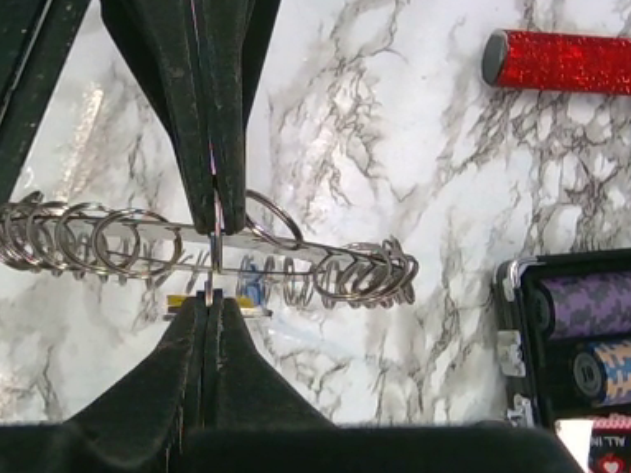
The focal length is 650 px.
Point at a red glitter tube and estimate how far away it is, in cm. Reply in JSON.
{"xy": [542, 61], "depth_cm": 43.3}
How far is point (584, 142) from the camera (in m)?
0.464
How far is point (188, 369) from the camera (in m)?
0.101
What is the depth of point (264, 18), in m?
0.182
